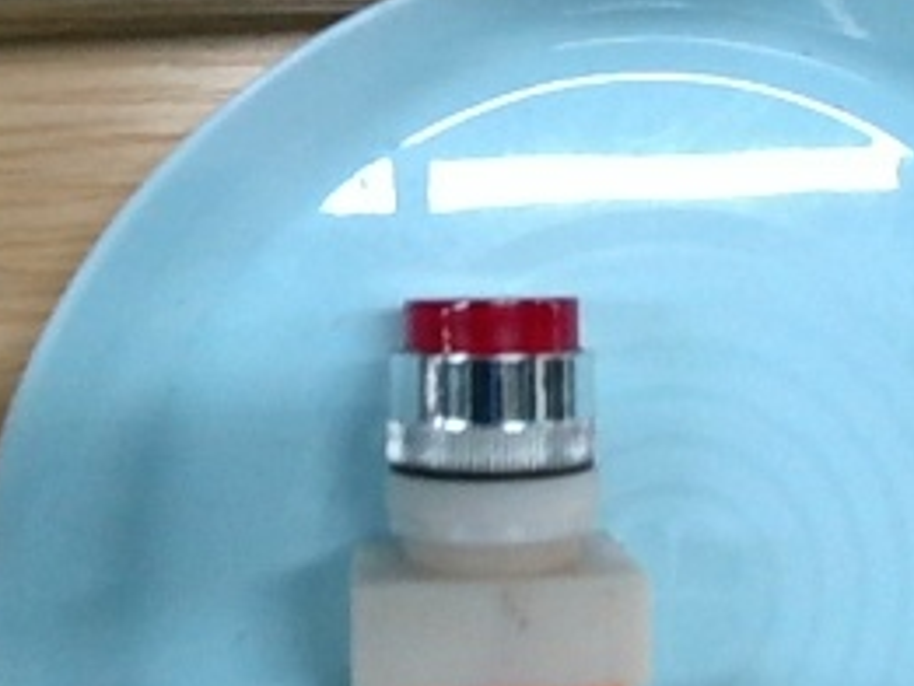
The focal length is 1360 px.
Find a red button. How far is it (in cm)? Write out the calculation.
Pixel: (530, 320)
Edge pixels: (404, 327), (576, 327)
Span in the image = 576 - 404 = 172 px
Real span ~ 2.4 cm
Depth = focal length * real span / span in the image = 1360 * 2.4 / 172 = 19.0 cm
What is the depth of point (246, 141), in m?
0.195
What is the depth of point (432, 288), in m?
0.212
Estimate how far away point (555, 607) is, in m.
0.183
